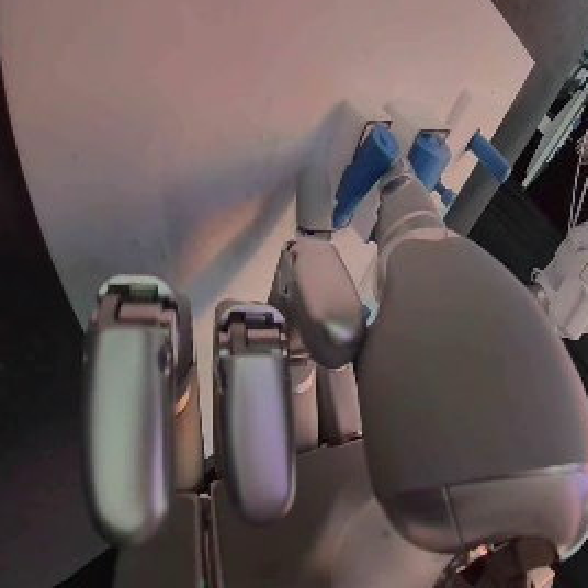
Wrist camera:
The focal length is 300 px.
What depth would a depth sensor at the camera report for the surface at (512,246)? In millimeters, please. 1551 millimeters
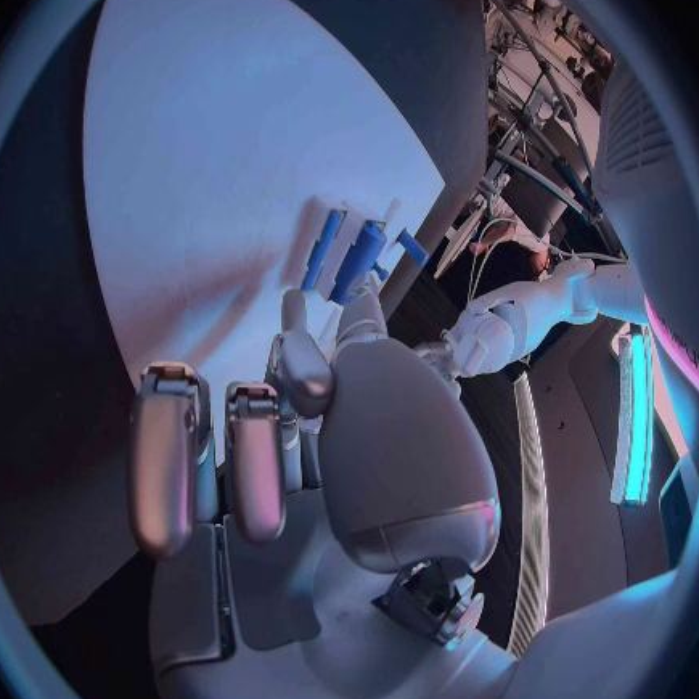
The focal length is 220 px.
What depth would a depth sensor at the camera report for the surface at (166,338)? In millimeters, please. 85 millimeters
